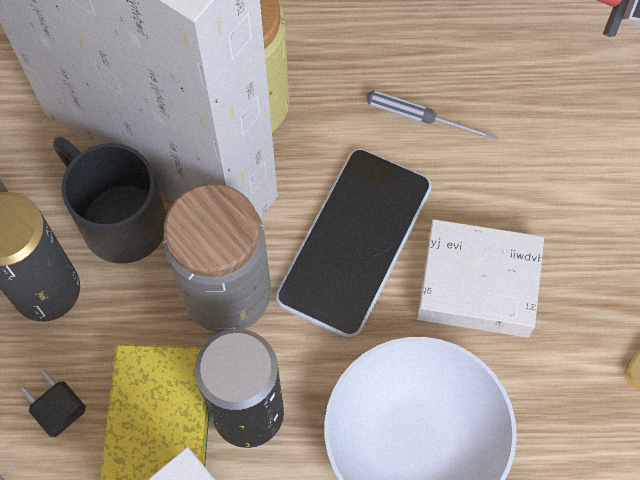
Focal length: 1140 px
Input: Say which is nearer to the lens: the jar at column 218, row 257 or the mug at column 112, row 198. Reply in plain English.
Output: The jar is nearer the lens.
Input: Can you tell how far the spot at column 632, row 76 is from the camera? [millimetres] Reply in plain English.
Output: Maybe 948 millimetres.
Input: Report the depth value at the can at column 34, row 262. [millimetres] Reply in plain English.
Output: About 767 millimetres.
Input: i need the depth for the phone at column 353, row 243
[millimetres] Reply in plain English.
Output: Looks like 886 millimetres.
Input: how far the mug at column 112, row 198 from the phone at column 353, row 243
[millimetres] Reply in plain English.
Output: Roughly 195 millimetres in a straight line.
Input: Let me know the depth of the spot at column 82, row 147. [millimetres] Reply in plain English.
Output: I'd say 925 millimetres.
Input: So how far is the jar at column 218, row 257 from the spot at column 279, row 361? [millimetres] Reply in plain English.
Output: Around 147 millimetres.
Input: Tell me the distance from the camera to the spot at column 499, row 123. [millimetres] Reply in plain English.
Output: The depth is 932 millimetres.
